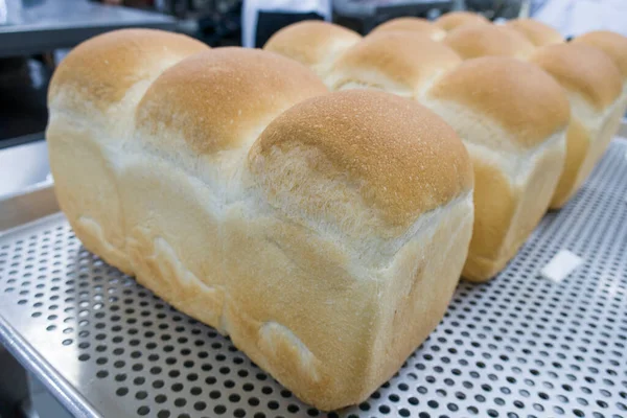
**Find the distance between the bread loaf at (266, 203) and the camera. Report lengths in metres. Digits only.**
0.441

